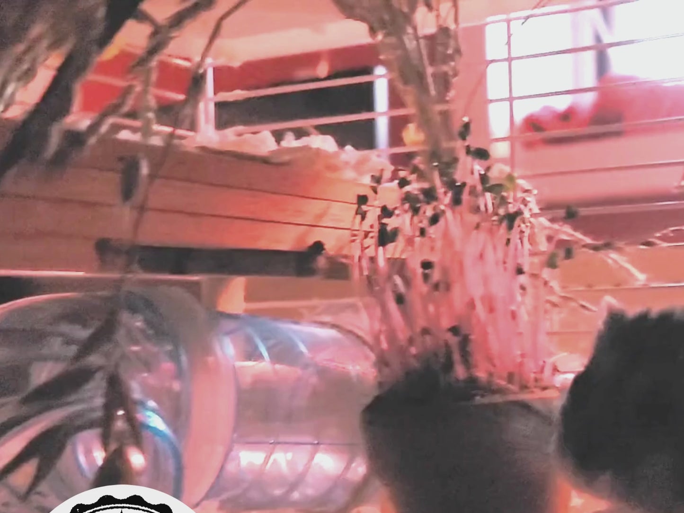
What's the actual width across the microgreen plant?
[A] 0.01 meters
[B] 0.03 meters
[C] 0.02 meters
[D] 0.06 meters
[D] 0.06 meters
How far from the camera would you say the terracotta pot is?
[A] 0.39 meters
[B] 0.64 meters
[A] 0.39 meters
